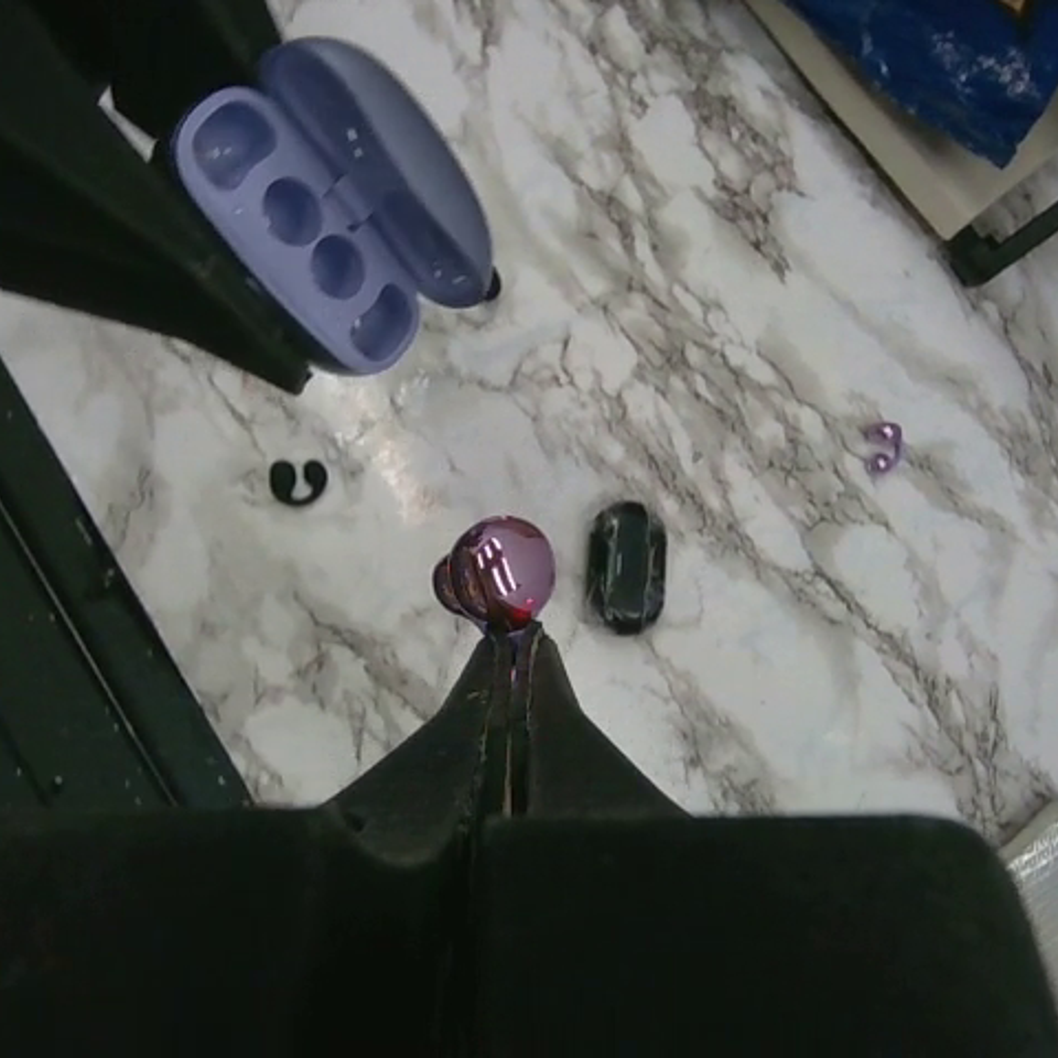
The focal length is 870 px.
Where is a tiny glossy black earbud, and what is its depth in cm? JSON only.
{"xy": [281, 472], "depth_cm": 40.8}
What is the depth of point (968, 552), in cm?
49.2
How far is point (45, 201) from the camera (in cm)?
15.5
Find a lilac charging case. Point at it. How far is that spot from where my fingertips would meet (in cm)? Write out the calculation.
Where the fingertips would meet: pixel (519, 648), depth ≈ 14.9 cm
Lilac charging case: pixel (325, 177), depth ≈ 17.7 cm
Forward = object depth − fingertip depth = 17.7 − 14.9 = 2.8 cm
Right of the fingertips ≈ -4.1 cm
Down from the fingertips ≈ -9.3 cm
Distance = √(forward² + right² + down²) = √(2.8² + (-4.1)² + (-9.3)²) = 10.5 cm
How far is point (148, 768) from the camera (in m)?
0.385
